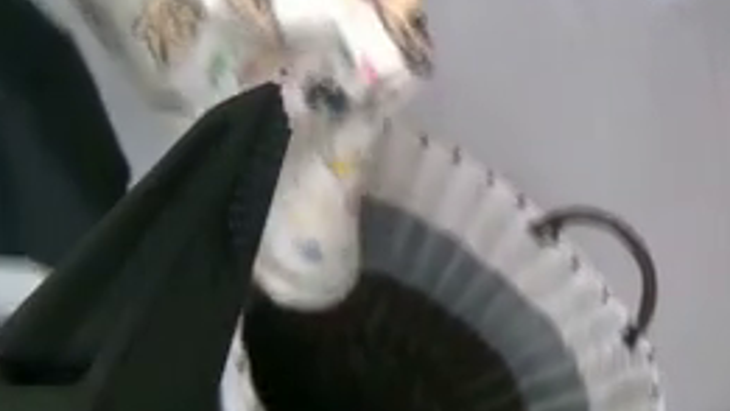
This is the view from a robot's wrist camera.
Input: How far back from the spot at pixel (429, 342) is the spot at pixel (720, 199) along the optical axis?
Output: 0.279 m
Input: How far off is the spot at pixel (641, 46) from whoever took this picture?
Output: 1.482 m
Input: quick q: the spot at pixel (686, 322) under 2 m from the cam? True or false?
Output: True
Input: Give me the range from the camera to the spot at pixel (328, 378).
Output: 1.178 m
